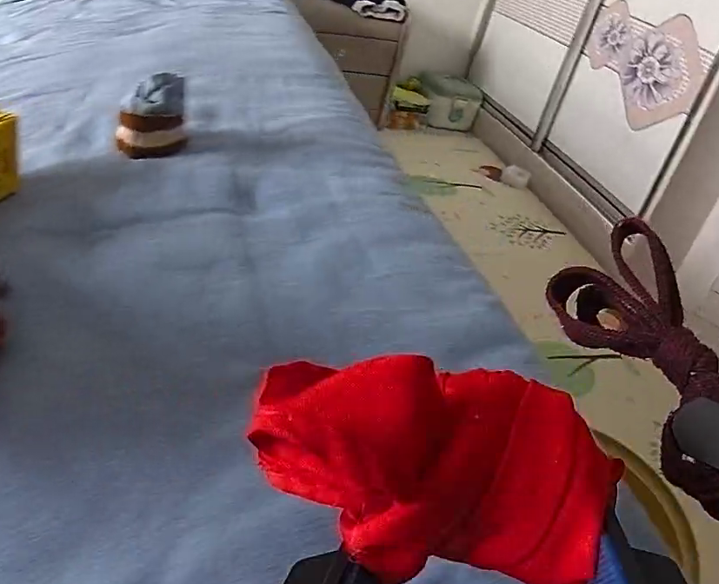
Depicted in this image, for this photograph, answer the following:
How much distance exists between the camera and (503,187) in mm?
1693

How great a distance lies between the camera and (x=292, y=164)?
0.362 meters

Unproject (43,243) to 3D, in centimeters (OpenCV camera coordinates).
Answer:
(-17.0, -3.2, 24.9)

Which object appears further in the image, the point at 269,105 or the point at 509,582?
the point at 269,105

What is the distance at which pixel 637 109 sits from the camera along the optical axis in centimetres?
131.2

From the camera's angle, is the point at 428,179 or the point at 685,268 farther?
the point at 428,179

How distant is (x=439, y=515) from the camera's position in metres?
0.089

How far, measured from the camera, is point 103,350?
0.195 metres

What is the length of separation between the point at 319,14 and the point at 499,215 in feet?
2.942

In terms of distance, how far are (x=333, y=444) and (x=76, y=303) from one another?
0.174 meters

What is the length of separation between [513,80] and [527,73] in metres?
0.087

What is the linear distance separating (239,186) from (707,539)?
36.57 inches

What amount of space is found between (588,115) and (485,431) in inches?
65.90

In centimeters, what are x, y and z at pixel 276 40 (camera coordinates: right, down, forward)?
(-12.8, -34.1, 66.9)

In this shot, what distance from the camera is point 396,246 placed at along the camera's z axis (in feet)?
0.967

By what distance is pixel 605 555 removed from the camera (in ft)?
0.274

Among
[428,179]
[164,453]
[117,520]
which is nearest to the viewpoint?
[117,520]

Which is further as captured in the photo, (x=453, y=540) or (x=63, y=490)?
(x=63, y=490)

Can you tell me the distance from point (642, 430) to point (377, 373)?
101.6 cm

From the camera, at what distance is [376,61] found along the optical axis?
5.666ft

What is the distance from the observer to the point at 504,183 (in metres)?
1.725

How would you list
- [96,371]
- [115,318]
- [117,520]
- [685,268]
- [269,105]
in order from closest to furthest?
[117,520]
[96,371]
[115,318]
[269,105]
[685,268]

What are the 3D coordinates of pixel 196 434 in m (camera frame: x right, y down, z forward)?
(-0.056, 0.045, 0.171)
